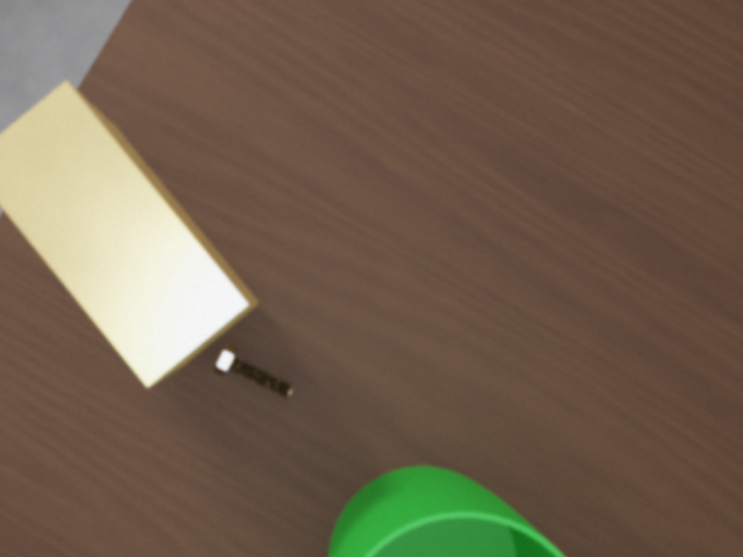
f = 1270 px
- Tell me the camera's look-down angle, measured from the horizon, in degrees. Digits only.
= 86
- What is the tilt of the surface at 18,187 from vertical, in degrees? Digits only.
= 90
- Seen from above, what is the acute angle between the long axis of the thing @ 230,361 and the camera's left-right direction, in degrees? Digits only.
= 26
